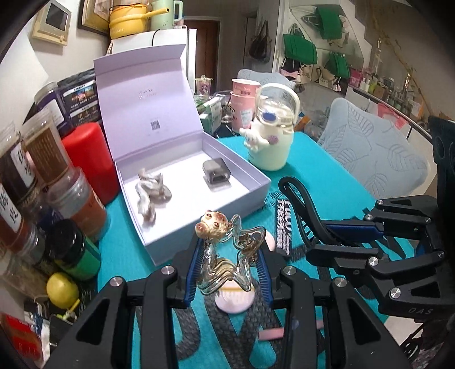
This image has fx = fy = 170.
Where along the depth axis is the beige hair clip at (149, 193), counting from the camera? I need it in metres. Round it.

The camera is 0.29m from the beige hair clip at (149, 193).

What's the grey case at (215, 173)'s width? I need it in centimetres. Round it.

I'd estimate 4cm.

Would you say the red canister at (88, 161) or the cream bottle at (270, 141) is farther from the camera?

The cream bottle is more distant.

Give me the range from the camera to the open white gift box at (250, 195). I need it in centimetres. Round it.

27cm or so.

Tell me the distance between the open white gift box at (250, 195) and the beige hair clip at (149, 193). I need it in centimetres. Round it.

Estimated: 17cm.

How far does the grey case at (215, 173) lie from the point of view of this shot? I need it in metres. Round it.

It's 0.33m away.

